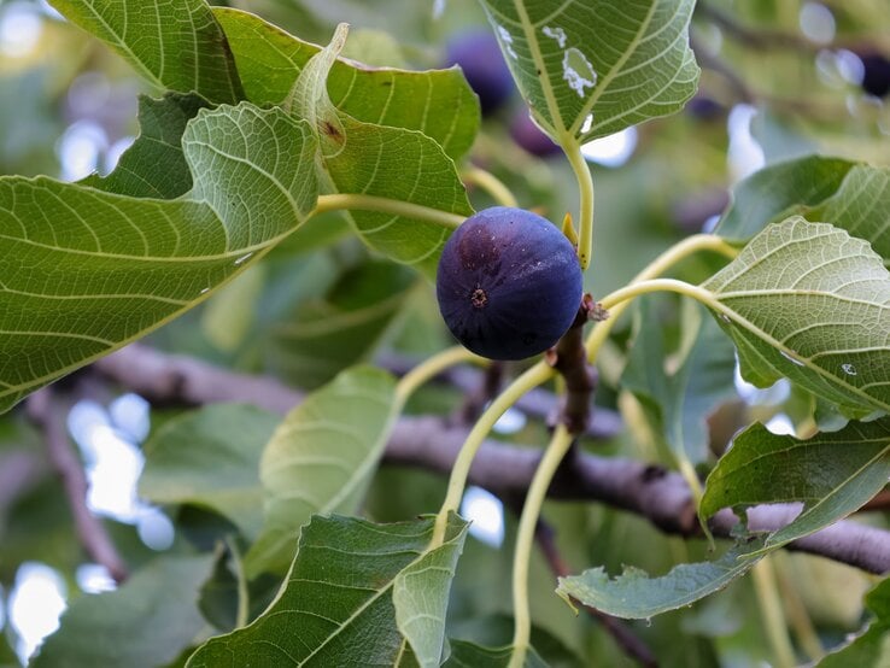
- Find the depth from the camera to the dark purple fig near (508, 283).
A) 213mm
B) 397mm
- B
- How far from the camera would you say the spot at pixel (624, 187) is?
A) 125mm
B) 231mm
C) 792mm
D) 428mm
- C
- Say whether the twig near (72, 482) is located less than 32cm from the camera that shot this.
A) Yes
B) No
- B
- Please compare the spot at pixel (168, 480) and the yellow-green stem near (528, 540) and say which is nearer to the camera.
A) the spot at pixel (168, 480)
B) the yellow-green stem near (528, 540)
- B
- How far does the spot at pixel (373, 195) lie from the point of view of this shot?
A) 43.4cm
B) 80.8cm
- A
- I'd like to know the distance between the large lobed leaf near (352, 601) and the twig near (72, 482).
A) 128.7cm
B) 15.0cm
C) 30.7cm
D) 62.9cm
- C
